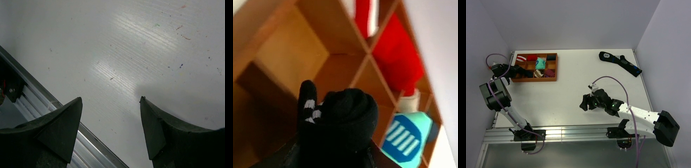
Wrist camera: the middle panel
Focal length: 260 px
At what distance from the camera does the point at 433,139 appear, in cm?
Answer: Maybe 41.6 cm.
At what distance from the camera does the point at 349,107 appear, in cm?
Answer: Maybe 13.3 cm.
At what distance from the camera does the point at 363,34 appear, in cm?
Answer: Maybe 23.7 cm.
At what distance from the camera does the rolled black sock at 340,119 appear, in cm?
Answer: Maybe 12.6 cm.
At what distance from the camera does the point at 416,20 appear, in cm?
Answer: Maybe 41.9 cm.
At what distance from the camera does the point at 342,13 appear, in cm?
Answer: Maybe 20.9 cm.
